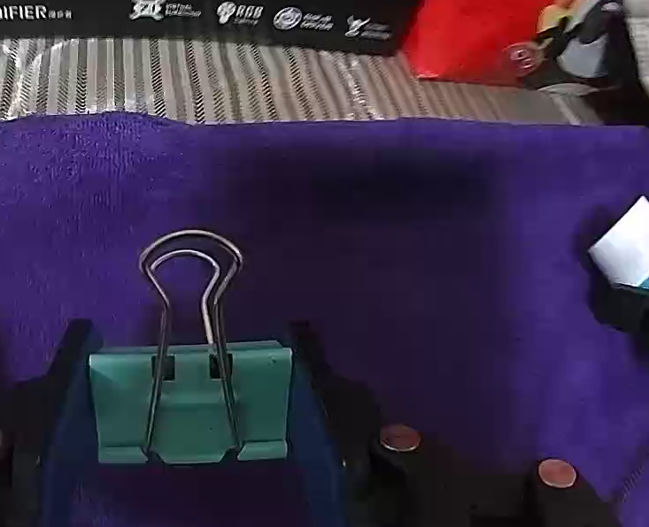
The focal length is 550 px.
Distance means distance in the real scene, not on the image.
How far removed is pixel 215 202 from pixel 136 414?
0.078 meters

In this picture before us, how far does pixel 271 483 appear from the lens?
148 millimetres

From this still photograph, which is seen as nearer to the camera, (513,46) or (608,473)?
(608,473)

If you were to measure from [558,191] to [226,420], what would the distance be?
191mm

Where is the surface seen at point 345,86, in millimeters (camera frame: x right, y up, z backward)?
(12, 82, -245)

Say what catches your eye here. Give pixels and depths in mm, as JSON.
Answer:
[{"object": "teal binder clip", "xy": [190, 410], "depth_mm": 110}, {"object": "purple towel", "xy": [374, 218], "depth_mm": 198}]

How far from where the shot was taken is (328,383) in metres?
0.103

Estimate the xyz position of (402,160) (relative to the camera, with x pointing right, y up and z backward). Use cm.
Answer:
(2.8, 3.5, -18.9)

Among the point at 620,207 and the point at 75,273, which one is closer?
the point at 75,273

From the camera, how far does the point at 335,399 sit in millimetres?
99

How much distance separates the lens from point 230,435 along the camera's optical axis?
0.111m

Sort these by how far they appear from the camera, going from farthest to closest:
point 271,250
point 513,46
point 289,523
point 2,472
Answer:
point 513,46 > point 271,250 > point 289,523 > point 2,472

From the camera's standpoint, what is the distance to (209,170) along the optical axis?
0.159 m

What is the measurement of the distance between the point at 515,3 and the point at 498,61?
3.5 cm

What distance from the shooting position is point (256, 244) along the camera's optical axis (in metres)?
0.177

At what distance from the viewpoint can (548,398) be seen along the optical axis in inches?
7.76

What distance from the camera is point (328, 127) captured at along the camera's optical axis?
174 millimetres
